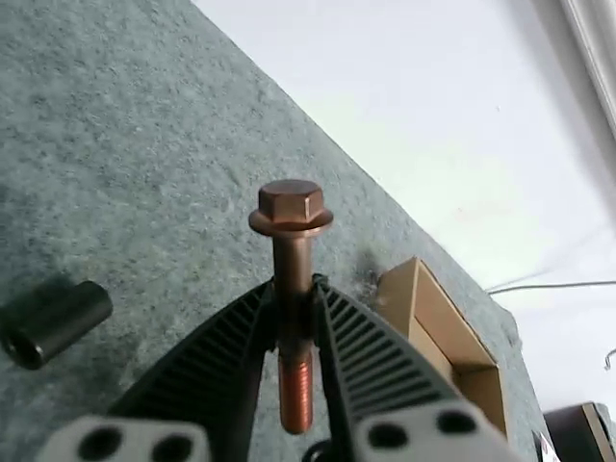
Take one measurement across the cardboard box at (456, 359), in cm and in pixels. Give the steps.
True size ~ 16.0 cm
Edge pixels: (389, 271), (505, 423)
Apparent size = sqrt((505 - 389)**2 + (423 - 271)**2) = 191 px
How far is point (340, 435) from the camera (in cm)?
7.4
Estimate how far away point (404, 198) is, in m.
0.53
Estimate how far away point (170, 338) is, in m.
0.20
